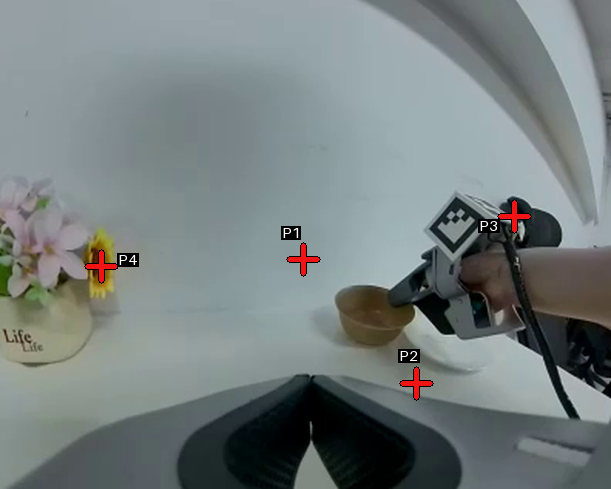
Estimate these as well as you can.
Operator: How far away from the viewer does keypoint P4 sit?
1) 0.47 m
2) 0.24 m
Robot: 2) 0.24 m
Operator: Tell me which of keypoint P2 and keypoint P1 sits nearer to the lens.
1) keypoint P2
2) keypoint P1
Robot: 1) keypoint P2
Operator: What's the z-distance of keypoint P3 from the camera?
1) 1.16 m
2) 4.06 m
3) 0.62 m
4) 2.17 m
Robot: 3) 0.62 m
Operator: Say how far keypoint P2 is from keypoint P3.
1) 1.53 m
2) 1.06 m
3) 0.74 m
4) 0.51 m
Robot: 3) 0.74 m
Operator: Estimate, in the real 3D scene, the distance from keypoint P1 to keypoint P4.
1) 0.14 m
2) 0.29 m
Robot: 2) 0.29 m
